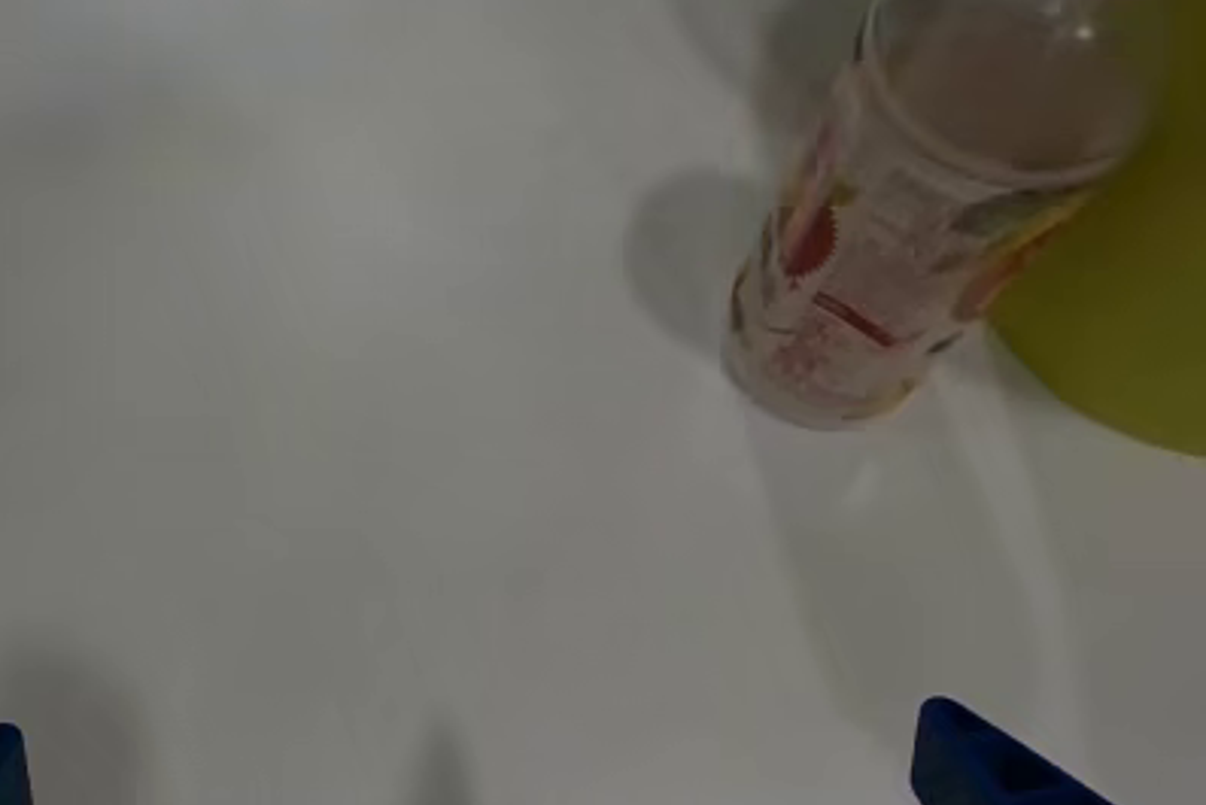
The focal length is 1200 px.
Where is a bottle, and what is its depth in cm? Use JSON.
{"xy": [1000, 80], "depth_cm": 25.1}
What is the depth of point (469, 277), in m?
0.41
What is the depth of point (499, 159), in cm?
42.7
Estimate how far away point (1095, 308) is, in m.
0.36
